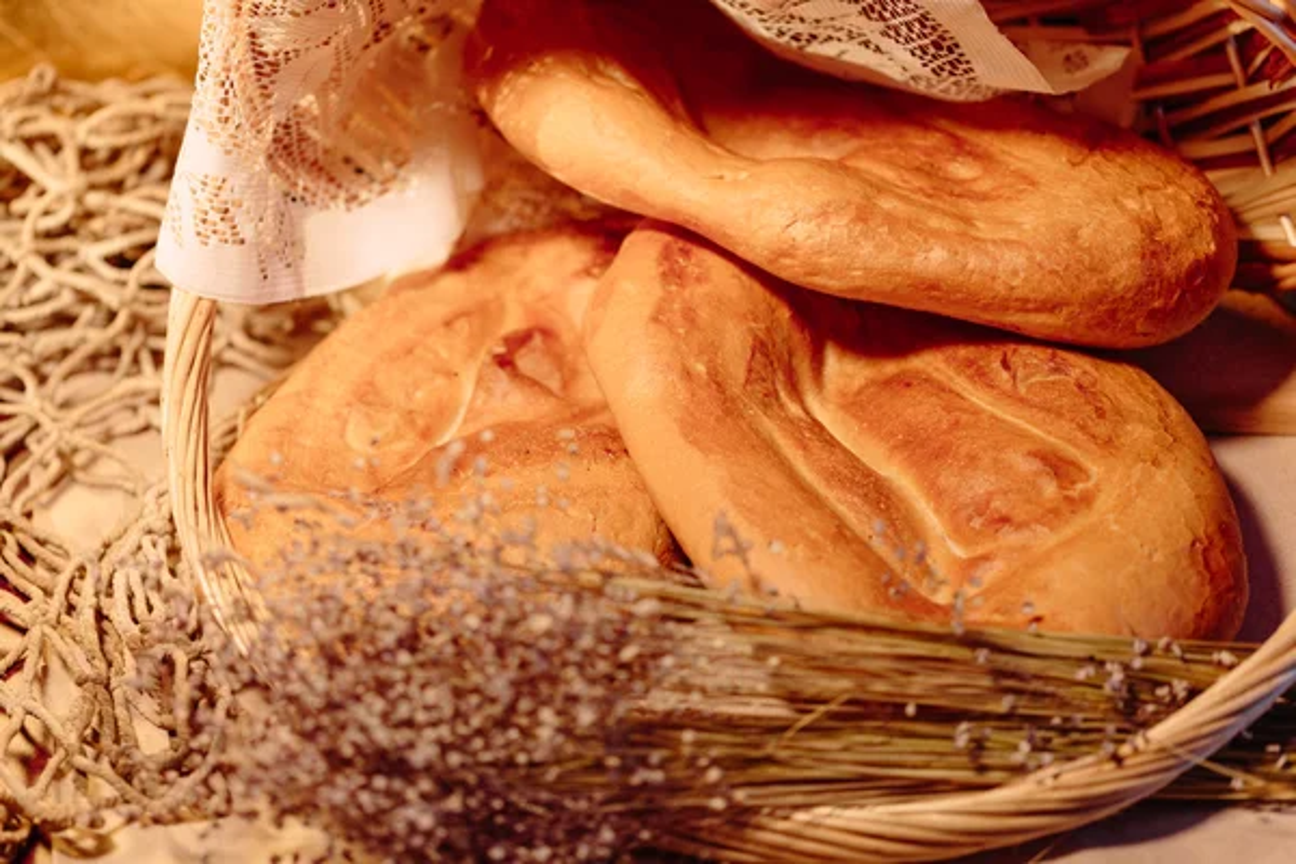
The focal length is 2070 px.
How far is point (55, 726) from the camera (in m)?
0.779
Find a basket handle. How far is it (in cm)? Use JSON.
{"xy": [197, 469], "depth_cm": 77.3}
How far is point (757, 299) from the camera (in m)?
0.796
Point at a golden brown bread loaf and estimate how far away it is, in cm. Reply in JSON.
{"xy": [910, 456], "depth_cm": 77.8}
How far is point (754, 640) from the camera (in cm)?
66.6
